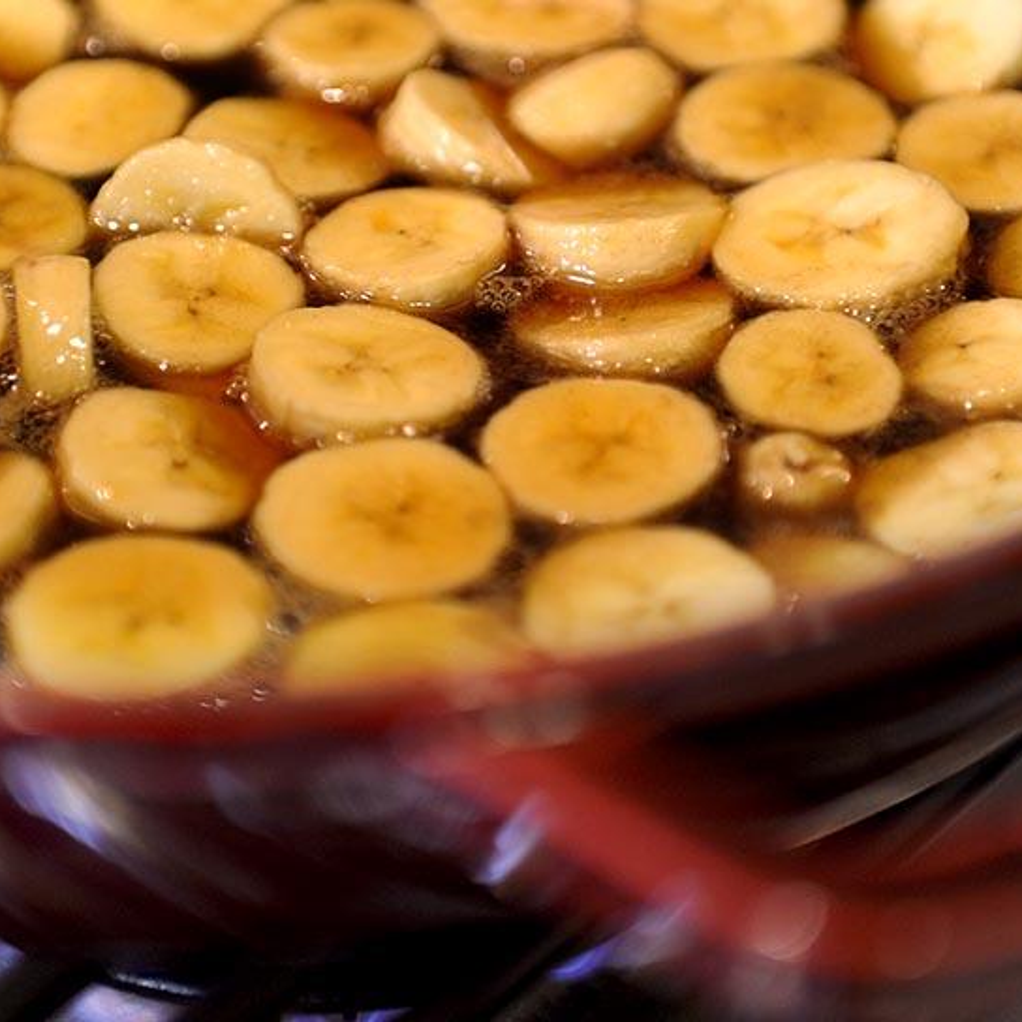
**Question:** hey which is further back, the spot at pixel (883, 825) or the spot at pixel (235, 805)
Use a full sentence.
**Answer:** Between the spot at pixel (235, 805) and the spot at pixel (883, 825), the one that lies farther from the camera is the spot at pixel (883, 825).

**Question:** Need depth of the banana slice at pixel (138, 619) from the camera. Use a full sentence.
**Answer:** The scene depth at the banana slice at pixel (138, 619) is 14.6 in.

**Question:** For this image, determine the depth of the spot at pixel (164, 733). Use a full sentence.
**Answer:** The distance from the camera to the spot at pixel (164, 733) is 12.0 in.

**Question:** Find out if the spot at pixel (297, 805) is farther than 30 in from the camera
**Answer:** No.

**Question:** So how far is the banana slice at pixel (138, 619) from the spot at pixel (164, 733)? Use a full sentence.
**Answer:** The direct distance between the banana slice at pixel (138, 619) and the spot at pixel (164, 733) works out to 2.7 in.

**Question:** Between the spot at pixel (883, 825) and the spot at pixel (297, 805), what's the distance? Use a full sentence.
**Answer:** A string stretched from the spot at pixel (883, 825) to the spot at pixel (297, 805) would measure 3.4 in.

